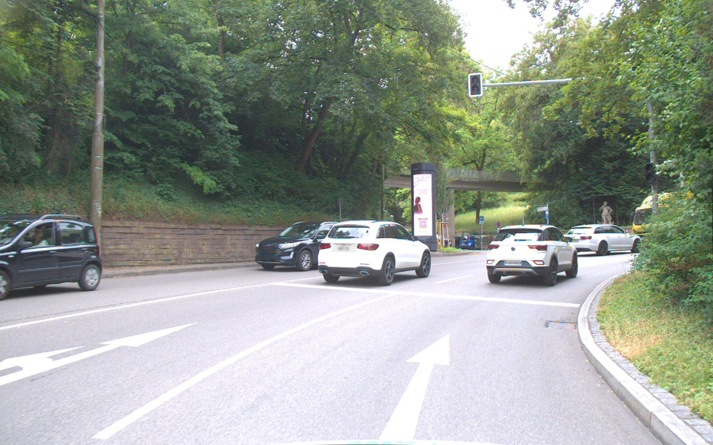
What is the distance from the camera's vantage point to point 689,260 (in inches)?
275

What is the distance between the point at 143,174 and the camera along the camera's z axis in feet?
75.1

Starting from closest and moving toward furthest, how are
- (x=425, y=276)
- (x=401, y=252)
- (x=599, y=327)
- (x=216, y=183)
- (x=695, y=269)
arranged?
(x=695, y=269)
(x=599, y=327)
(x=401, y=252)
(x=425, y=276)
(x=216, y=183)

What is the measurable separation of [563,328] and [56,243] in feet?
33.0

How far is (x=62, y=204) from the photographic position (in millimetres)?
19100

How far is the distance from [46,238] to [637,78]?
37.5 feet

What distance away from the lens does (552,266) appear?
15967mm

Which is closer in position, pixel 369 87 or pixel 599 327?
pixel 599 327

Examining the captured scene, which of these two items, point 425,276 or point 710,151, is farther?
point 425,276

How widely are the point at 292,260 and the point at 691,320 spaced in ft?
47.2

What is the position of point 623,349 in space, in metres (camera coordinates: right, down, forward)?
(3.06, 1.47, 7.04)

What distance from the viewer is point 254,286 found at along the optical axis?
1456cm

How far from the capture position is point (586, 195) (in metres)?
53.4

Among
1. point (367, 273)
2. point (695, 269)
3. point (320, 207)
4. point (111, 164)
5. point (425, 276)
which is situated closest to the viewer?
point (695, 269)

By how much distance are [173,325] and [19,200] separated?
11833 millimetres

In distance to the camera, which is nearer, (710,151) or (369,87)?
(710,151)

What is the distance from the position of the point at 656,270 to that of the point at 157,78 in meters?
19.7

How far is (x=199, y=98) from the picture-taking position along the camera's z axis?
2531 cm

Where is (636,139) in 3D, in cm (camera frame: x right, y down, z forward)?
(392, -108, 857)

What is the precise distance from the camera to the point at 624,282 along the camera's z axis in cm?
1385

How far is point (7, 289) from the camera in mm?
10932

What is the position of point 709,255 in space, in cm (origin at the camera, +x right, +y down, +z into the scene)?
(387, 39, 669)

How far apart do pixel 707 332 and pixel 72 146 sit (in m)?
20.0
